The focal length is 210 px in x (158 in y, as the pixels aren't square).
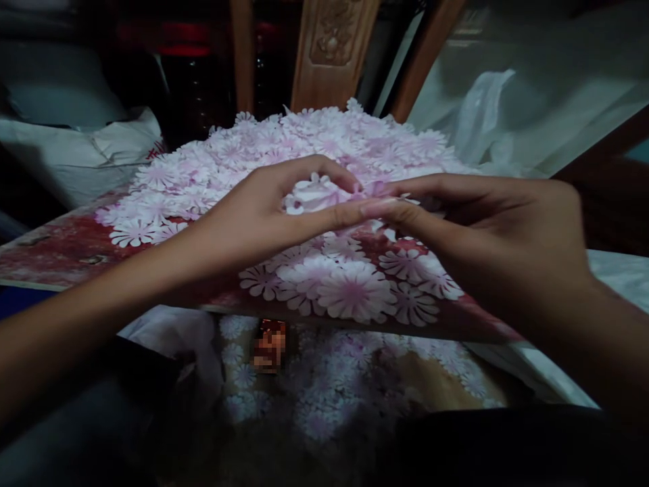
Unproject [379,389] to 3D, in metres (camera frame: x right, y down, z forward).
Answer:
(0.125, 0.461, 0.547)

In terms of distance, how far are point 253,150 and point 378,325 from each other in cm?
41.5

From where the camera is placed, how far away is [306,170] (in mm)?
137

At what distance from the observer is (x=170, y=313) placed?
51.6cm

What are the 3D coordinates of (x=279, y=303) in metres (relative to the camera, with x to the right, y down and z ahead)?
(-0.042, 0.074, 0.193)

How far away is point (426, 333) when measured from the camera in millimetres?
214

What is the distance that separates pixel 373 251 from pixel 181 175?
32.4cm

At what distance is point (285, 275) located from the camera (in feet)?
0.690

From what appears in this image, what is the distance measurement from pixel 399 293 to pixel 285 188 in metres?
0.175

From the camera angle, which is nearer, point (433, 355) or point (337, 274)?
point (337, 274)

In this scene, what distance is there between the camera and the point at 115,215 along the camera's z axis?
0.774ft

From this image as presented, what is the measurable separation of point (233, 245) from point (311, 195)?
0.216ft

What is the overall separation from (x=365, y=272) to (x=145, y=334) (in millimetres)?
634

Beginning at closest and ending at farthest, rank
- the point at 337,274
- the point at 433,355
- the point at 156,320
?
the point at 337,274 → the point at 156,320 → the point at 433,355

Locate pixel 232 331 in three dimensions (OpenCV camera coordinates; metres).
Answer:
(-0.255, 0.331, 0.556)

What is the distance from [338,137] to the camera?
0.393 m

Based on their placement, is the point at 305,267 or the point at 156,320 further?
the point at 156,320

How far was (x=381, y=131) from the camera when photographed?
43.2 centimetres

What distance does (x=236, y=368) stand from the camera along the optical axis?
0.494m

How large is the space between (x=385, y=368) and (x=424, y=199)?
646mm

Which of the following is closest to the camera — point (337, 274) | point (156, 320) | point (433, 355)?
point (337, 274)

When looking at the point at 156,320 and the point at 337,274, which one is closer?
the point at 337,274

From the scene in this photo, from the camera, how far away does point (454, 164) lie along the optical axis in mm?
470
